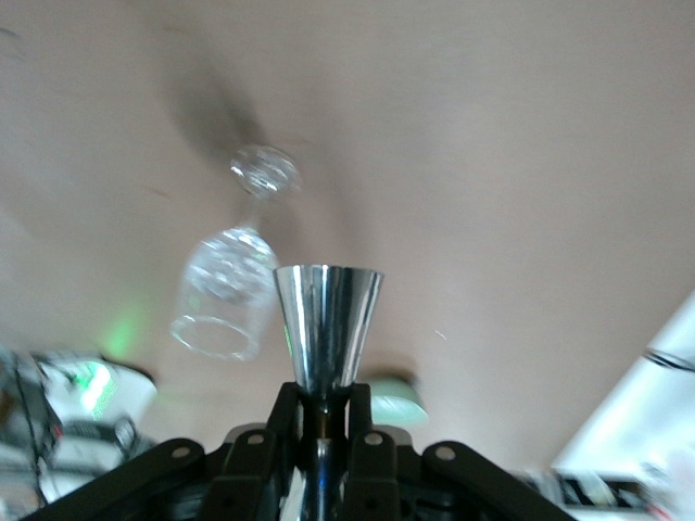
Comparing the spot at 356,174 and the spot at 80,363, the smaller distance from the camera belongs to the spot at 356,174.
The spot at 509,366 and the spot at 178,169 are 61.0 cm apart.
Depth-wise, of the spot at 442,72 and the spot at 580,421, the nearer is the spot at 442,72.
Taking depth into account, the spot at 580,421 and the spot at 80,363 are 104.9 cm apart.
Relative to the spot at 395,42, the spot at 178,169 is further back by 11.6 cm.
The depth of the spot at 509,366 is 73.2 cm.
